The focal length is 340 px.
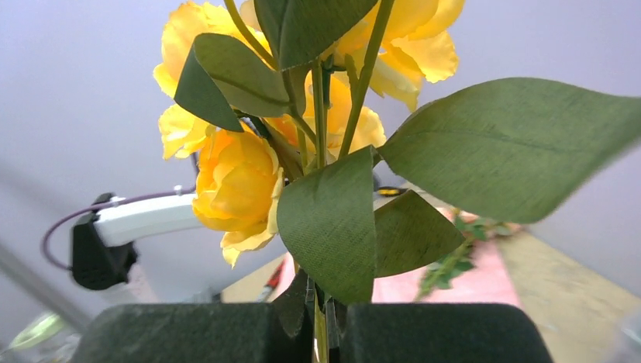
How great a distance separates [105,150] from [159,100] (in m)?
0.170

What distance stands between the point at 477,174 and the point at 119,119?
83.9 cm

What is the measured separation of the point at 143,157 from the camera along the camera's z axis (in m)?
0.796

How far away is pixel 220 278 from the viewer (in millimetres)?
986

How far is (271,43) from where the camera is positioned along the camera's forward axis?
0.094m

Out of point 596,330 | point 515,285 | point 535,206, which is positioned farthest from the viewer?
point 515,285

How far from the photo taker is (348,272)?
0.080 metres

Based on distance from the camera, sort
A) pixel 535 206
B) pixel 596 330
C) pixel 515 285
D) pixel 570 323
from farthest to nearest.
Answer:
pixel 515 285 → pixel 596 330 → pixel 535 206 → pixel 570 323

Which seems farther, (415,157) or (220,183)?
(220,183)

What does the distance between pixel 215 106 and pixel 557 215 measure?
711mm

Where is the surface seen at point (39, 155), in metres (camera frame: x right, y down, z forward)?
(-0.613, -0.056, 0.733)

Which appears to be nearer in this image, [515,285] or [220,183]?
[220,183]

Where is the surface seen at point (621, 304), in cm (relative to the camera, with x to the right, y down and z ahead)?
(49.3, 20.2, 53.6)

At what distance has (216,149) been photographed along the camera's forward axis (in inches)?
4.80

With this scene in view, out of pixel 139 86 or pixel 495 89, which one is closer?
pixel 495 89

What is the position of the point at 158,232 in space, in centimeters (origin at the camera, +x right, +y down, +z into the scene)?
(-24.8, 7.8, 51.5)

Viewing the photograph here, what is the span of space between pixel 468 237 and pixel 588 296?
22.8cm

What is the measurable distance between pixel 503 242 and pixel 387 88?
73.5cm

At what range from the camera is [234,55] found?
10.4 cm

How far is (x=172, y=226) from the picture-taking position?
1.672ft

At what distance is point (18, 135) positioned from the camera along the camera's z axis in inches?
27.85

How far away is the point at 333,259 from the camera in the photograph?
0.082m

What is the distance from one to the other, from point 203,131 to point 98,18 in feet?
2.449
